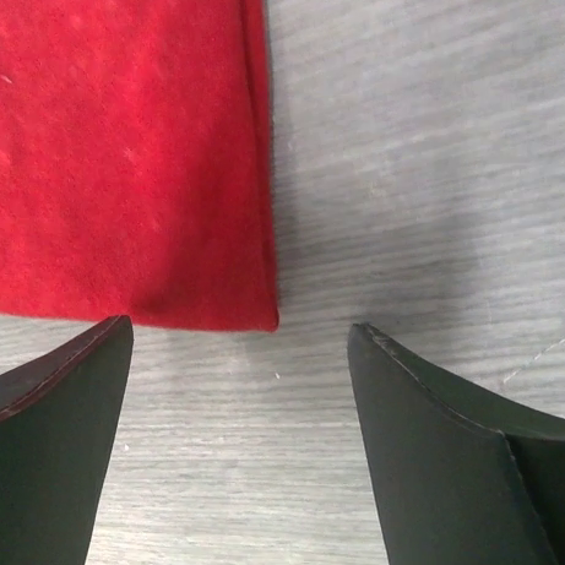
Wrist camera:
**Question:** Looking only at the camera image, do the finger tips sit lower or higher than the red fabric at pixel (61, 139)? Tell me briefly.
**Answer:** The finger tips are lower in the camera image.

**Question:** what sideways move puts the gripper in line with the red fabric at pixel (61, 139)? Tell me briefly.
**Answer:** About 0.06 meters left.

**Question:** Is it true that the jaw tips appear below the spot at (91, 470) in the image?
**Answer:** No.

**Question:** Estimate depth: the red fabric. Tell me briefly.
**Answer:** 0.16 meters.

